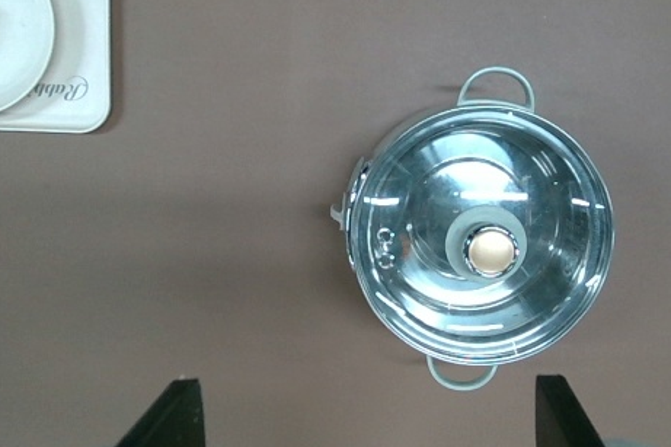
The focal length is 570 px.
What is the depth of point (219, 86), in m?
0.623
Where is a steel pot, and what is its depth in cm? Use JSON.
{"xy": [476, 219], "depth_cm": 47.7}
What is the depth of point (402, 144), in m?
0.517
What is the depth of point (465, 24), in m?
0.620
